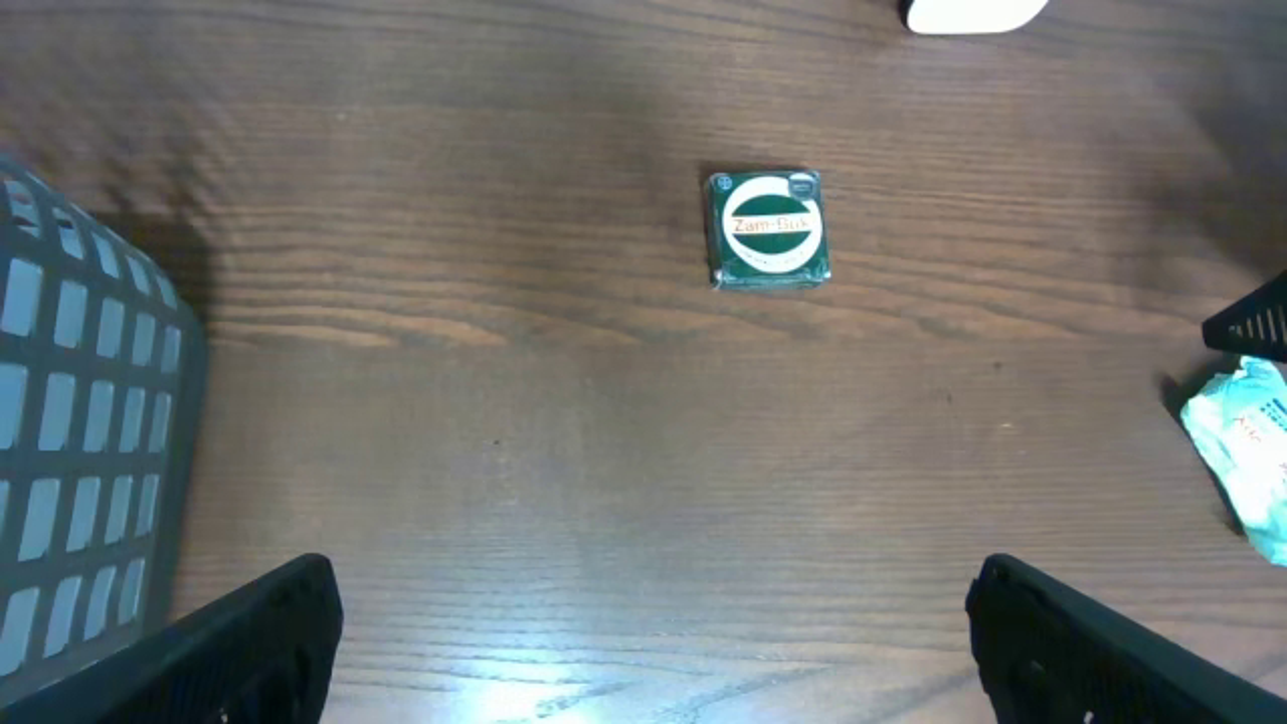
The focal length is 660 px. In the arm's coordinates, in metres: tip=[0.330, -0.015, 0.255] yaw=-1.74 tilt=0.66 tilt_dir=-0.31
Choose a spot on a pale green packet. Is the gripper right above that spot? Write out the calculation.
Pale green packet: at (1235, 413)
Where the gripper would land: (592, 518)
Offset right in the image ≈ 0.360 m
Offset up in the image ≈ 0.060 m
Image right, in the arm's axes = (cos(yaw), sin(yaw)) = (cos(-1.74), sin(-1.74)) = (-0.168, -0.986)
Image up, in the arm's axes = (-sin(yaw), cos(yaw)) = (0.986, -0.168)
Move = offset right * image right + offset up * image up = 0.360 * (-0.168, -0.986) + 0.060 * (0.986, -0.168) = (-0.001, -0.365) m
Goal = tip + move = (0.330, -0.015) + (-0.001, -0.365) = (0.329, -0.380) m
Length of the move = sqrt((-0.001)^2 + (-0.365)^2) = 0.365 m
Lined up (within 0.02 m)? 0.365 >= 0.02, so no
